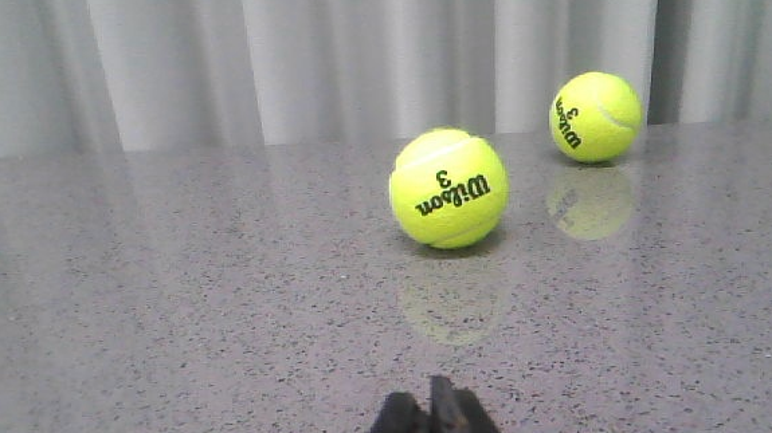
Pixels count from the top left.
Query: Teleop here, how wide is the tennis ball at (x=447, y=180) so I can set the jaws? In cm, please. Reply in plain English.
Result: The tennis ball at (x=447, y=180) has a width of 6.2 cm.
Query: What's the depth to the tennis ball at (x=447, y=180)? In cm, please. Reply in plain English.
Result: The distance from the camera to the tennis ball at (x=447, y=180) is 33.4 cm.
